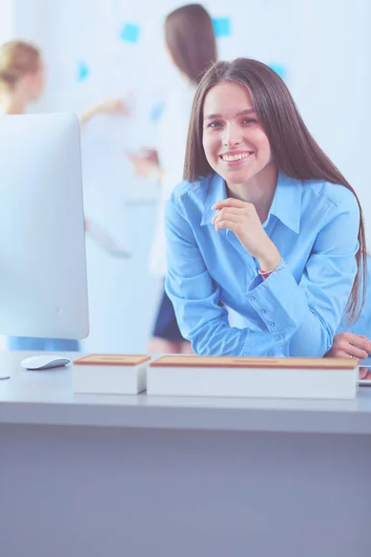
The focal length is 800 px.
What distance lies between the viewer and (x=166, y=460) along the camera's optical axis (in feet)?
3.92

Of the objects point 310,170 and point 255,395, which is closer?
point 255,395

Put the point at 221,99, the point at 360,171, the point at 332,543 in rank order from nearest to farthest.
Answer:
the point at 332,543 → the point at 221,99 → the point at 360,171

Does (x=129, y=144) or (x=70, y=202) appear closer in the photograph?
(x=70, y=202)

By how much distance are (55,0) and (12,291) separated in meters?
2.71

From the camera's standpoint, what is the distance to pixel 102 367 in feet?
3.97

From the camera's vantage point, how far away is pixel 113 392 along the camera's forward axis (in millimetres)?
1207

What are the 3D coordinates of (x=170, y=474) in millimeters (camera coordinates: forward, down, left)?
(1194, 292, 23)

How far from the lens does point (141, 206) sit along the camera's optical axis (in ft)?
12.1

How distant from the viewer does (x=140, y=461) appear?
120 centimetres

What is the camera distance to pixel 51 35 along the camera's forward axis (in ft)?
12.3

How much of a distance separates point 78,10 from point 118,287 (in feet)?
4.26

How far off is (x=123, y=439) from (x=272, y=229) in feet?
2.67

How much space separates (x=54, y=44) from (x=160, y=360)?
112 inches

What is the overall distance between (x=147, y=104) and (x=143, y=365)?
2569 mm

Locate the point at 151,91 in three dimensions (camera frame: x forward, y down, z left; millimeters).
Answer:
(3628, -848, 156)

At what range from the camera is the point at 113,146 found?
368cm

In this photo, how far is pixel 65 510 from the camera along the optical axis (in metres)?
1.23

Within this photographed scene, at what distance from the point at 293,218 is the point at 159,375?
74 centimetres

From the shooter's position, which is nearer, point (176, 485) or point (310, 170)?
point (176, 485)

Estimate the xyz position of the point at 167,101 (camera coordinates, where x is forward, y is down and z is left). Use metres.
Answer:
(3.57, -0.79, 0.08)

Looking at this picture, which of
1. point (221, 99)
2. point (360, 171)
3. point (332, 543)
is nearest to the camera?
point (332, 543)

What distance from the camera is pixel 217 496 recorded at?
1.18 metres
